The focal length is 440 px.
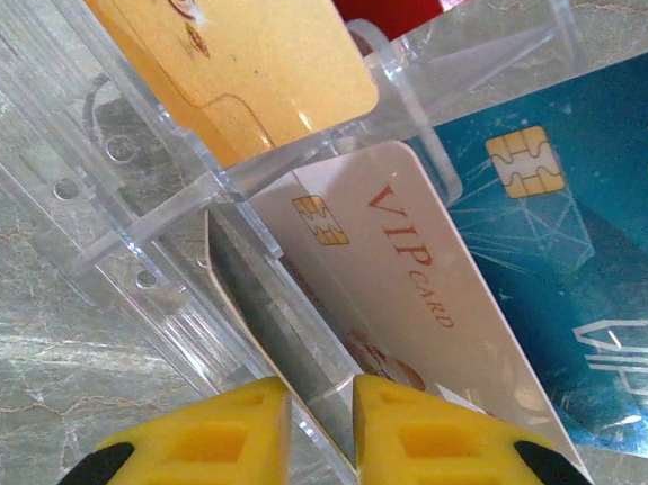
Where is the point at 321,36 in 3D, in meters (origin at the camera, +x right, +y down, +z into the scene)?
(0.000, -0.026, 0.054)

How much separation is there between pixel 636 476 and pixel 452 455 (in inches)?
9.73

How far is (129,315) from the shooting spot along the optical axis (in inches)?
5.85

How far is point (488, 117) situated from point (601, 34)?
137mm

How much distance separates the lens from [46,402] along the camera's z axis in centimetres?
15.0

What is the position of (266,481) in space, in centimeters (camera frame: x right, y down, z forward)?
(-0.9, 3.6, 6.6)

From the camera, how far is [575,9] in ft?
0.51

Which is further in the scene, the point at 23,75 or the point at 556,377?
the point at 23,75

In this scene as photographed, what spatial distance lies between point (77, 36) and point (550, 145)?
0.13 metres

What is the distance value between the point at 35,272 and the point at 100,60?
69mm

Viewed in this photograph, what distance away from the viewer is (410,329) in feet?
0.29

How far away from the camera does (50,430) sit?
15.3 cm

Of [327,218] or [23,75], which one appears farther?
[23,75]

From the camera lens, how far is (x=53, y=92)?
0.12 metres

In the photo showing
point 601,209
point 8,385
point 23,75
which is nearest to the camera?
point 601,209

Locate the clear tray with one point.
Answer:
(124,234)

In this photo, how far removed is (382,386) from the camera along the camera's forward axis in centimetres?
8.4

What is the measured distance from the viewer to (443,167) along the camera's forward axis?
0.07 meters
